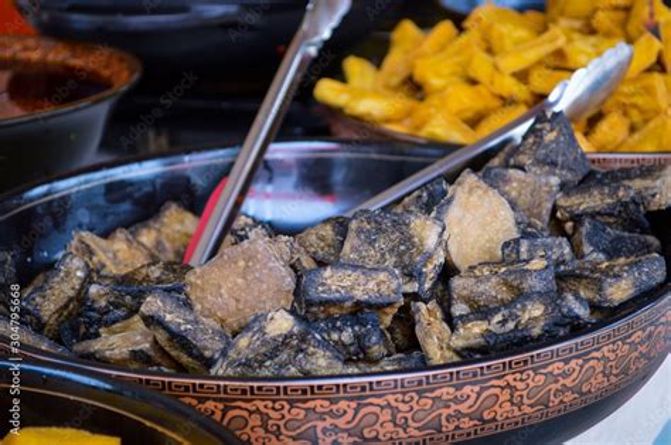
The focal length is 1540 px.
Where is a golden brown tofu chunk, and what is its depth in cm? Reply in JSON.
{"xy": [242, 284], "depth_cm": 69.2}
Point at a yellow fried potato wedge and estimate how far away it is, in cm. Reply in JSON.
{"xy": [531, 51], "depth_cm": 105.4}
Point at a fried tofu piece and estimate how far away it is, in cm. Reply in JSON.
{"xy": [279, 350], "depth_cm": 64.0}
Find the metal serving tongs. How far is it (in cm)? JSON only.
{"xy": [559, 99], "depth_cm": 91.6}
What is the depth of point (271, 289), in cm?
68.9
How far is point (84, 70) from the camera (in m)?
1.013
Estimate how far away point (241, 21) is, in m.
1.215
